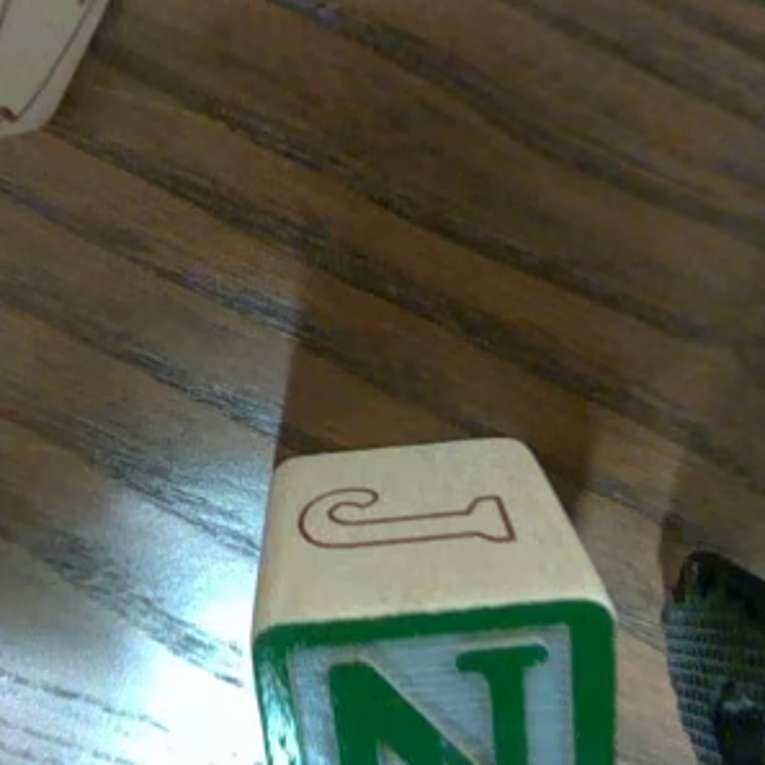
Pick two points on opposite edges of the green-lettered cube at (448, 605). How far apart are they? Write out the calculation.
Physical size ≈ 2.8 cm
Opposite edges: (256, 605), (609, 605)
Size in pixels = 609 - 256 = 353 px
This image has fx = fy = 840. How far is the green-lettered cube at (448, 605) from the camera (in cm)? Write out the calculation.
Depth = focal length * physical size / size in pixels = 840 * 2.8 / 353 = 6.7 cm
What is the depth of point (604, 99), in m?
0.084
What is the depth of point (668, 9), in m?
0.082
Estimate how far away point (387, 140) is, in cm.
8.6
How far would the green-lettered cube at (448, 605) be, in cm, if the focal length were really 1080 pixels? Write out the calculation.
Depth = focal length * physical size / size in pixels = 1080 * 2.8 / 353 = 8.6 cm
